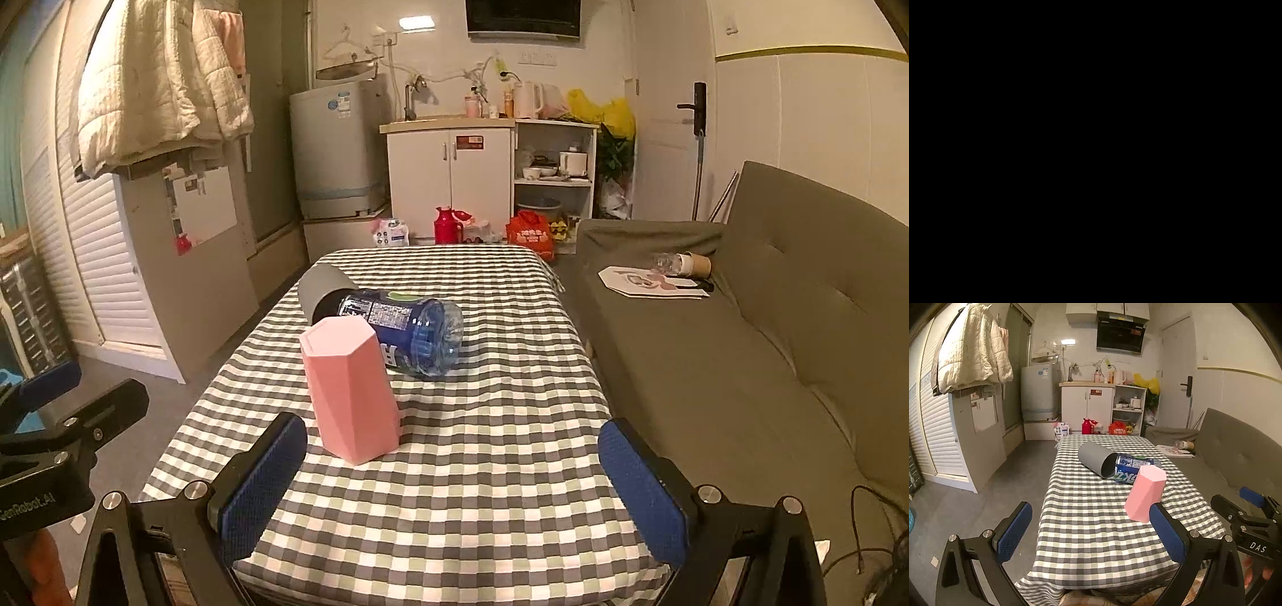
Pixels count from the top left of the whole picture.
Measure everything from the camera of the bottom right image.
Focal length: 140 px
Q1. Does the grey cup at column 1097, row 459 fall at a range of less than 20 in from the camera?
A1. Yes.

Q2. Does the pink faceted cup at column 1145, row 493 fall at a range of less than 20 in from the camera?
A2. Yes.

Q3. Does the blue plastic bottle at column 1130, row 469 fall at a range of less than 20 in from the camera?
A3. Yes.

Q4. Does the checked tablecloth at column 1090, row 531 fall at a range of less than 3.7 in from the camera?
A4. No.

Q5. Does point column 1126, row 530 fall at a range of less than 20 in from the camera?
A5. Yes.

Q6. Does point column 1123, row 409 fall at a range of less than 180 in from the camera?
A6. Yes.

